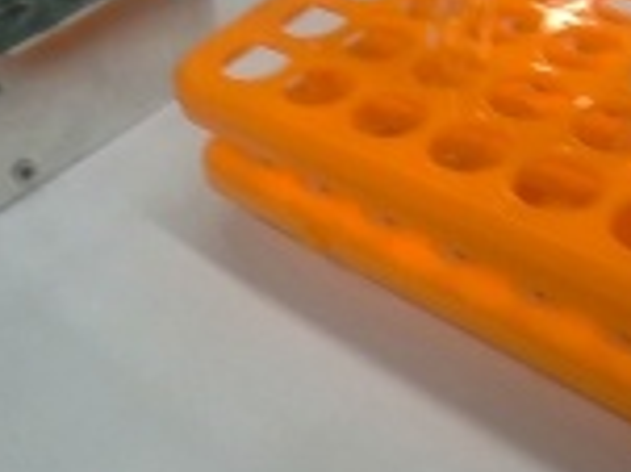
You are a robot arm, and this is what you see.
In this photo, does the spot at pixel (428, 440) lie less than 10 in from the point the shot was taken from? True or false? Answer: True
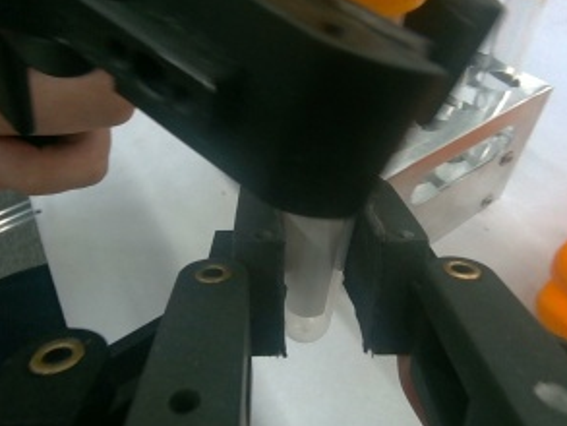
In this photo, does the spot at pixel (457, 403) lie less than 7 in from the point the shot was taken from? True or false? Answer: True
